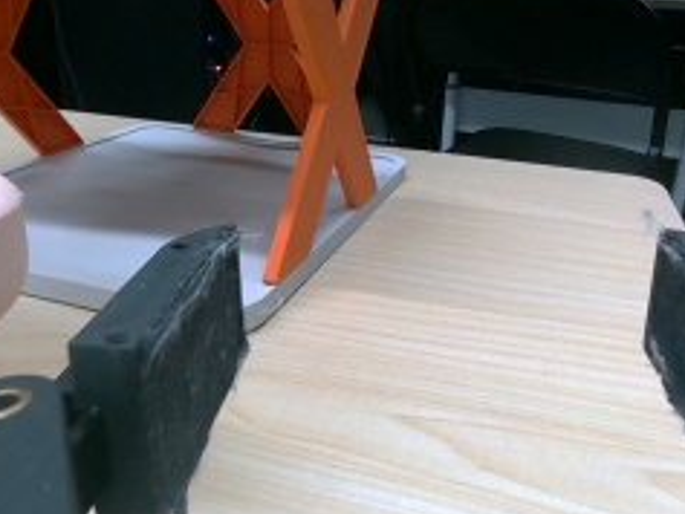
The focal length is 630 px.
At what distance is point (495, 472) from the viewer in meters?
0.205

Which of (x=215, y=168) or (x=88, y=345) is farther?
(x=215, y=168)

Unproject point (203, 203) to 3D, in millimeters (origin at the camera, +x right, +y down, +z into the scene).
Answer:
(-84, -33, 390)

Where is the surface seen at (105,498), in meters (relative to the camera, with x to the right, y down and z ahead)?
(-0.027, 0.027, 0.074)

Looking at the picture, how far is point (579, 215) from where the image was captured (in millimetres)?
412

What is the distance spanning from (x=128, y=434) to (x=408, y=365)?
0.634 feet

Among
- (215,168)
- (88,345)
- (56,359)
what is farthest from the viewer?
(215,168)

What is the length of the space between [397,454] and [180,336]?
0.490 ft

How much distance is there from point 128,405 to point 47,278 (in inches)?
9.88

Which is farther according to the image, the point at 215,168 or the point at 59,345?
the point at 215,168

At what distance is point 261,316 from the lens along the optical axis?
0.281m

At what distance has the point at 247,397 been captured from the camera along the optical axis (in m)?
0.239

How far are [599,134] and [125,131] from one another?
1652 millimetres

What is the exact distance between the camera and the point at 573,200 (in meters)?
0.434

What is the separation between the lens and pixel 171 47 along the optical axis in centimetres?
173.5

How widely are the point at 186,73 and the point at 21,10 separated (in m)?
1.425

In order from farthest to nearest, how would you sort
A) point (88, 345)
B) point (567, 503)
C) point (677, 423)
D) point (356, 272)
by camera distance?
point (356, 272) > point (677, 423) > point (567, 503) > point (88, 345)

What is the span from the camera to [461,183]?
461 millimetres

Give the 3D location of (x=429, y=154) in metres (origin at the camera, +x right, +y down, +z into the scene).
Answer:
(0.074, -0.087, 0.524)

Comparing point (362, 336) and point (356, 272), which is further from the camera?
point (356, 272)

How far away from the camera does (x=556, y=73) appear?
99.6 centimetres

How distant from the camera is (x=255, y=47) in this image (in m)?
0.484

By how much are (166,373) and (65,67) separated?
6.240 feet
